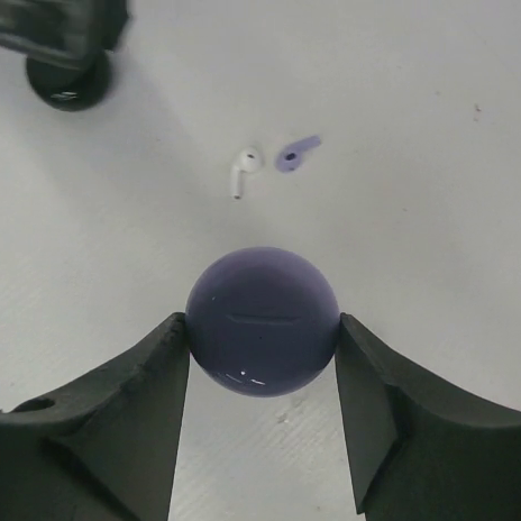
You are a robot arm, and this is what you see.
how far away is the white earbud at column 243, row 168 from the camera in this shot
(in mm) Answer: 263
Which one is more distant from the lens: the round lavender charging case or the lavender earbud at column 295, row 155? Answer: lavender earbud
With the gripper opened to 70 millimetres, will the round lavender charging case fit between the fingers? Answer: Yep.
